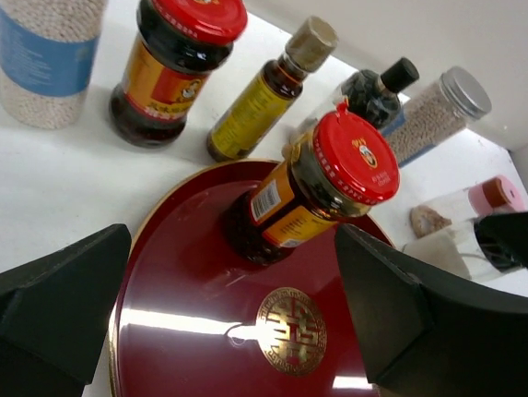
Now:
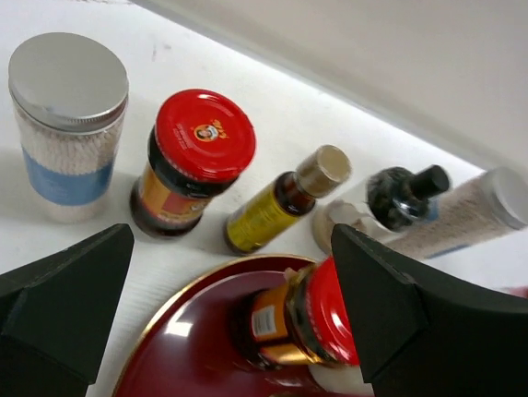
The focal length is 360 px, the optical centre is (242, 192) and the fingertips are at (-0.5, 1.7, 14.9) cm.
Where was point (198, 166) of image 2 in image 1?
[196, 23]
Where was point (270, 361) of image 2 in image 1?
[272, 246]
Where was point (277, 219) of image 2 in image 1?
[268, 106]
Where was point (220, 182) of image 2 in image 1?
[217, 45]
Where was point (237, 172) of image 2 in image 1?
[232, 38]
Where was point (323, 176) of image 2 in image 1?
[316, 42]
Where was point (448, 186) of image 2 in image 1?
[417, 76]
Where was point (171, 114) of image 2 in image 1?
out of view
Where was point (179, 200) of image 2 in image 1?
[171, 80]
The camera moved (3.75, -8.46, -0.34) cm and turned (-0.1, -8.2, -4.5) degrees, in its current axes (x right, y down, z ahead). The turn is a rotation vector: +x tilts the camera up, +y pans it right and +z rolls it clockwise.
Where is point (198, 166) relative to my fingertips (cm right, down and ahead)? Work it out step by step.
Match in image 1: (196, 23)
Lens distortion: small
Without the rotation = (196, 23) rotated by (0.1, 8.2, 4.5) degrees = (261, 22)
Parallax in y = 22 - 166 = -144 px
Pixels from centre = 22 - 192 = -170 px
Depth = (focal length × move down - pixels from centre × move ahead) / parallax = (360 × (-8.46) - (-170) × (-0.34)) / (-144) = (-3045.6 - 57.8) / (-144) = -3103.4 / (-144) = 21.6 cm
Right of the camera = (x - centre x) × depth / focal length = (198 - 242) × 21.6 / 360 = -2.6 cm
Down from the camera = (y - centre y) × depth / focal length = (166 - 192) × 21.6 / 360 = -1.6 cm
Offset = (right, down, depth) - fingertips = (-2.6, -1.6, 21.6) - (-0.5, 1.7, 14.9) = (-2.1, -3.3, 6.7) cm
Between the fingers? no
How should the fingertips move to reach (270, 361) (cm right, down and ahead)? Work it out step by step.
Match in image 1: (272, 246)
Lens distortion: small
Without the rotation = (272, 246) rotated by (0.1, 8.2, 4.5) degrees = (320, 251)
Parallax in y = 251 - 361 = -110 px
Pixels from centre = 251 - 192 = 59 px
Depth = (focal length × move down - pixels from centre × move ahead) / parallax = (360 × (-8.46) - 59 × (-0.34)) / (-110) = (-3045.6 - (-20.06)) / (-110) = -3025.54 / (-110) = 27.5 cm
Right of the camera = (x - centre x) × depth / focal length = (270 - 242) × 27.5 / 360 = 2.1 cm
Down from the camera = (y - centre y) × depth / focal length = (361 - 192) × 27.5 / 360 = 12.9 cm
Offset = (right, down, depth) - fingertips = (2.1, 12.9, 27.5) - (-0.5, 1.7, 14.9) = (2.6, 11.2, 12.6) cm
Between the fingers? no
